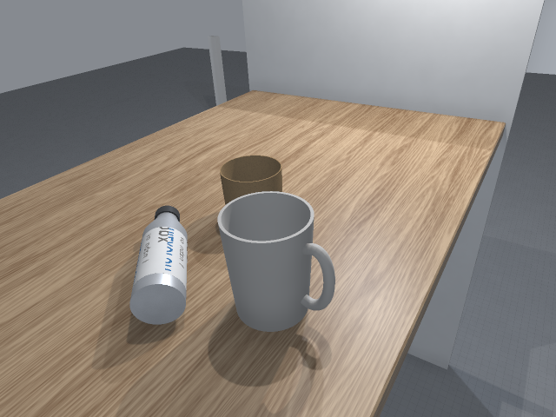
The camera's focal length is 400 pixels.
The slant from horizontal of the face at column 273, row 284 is 87°.
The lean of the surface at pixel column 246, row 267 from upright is 3°.
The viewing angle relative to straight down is 59°.
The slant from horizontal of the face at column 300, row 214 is 87°.
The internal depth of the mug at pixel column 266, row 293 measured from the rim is 10.0cm.
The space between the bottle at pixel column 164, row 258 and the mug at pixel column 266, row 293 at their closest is 4.3cm.
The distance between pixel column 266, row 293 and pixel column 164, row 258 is 11.4cm.
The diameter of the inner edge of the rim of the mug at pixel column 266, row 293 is 7.6cm.
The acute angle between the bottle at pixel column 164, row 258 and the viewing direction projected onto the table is 9°.
